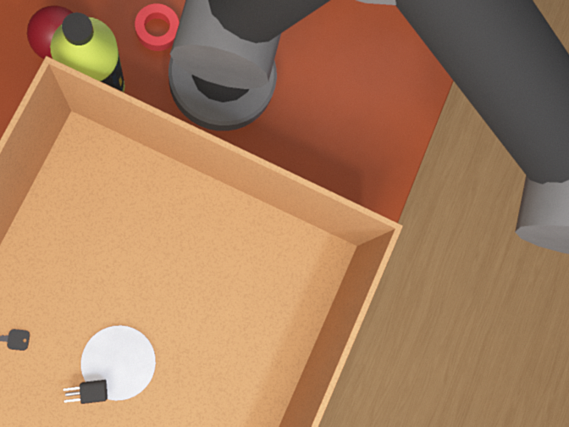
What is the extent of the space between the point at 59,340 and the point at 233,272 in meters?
0.218

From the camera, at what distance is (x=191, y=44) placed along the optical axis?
2.307ft

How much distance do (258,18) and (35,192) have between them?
0.391 meters

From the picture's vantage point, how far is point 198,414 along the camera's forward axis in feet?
2.884

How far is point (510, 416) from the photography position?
1884 millimetres

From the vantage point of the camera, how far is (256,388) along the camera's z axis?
2.930 feet

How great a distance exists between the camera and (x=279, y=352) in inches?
35.58

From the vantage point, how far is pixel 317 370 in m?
0.826

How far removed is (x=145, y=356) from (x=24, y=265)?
178mm

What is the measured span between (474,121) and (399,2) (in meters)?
1.524

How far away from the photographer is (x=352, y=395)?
183.6 centimetres

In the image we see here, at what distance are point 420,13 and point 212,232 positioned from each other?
0.461m

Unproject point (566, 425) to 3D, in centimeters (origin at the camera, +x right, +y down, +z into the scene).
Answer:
(70.5, 53.2, 190.1)

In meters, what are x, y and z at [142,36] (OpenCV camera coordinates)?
(-0.175, -0.219, 0.922)

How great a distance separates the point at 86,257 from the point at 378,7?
1.626 ft

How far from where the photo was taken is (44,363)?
2.831 feet

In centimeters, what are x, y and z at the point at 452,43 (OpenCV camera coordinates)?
(11.7, -11.9, 52.8)

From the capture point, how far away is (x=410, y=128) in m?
0.974
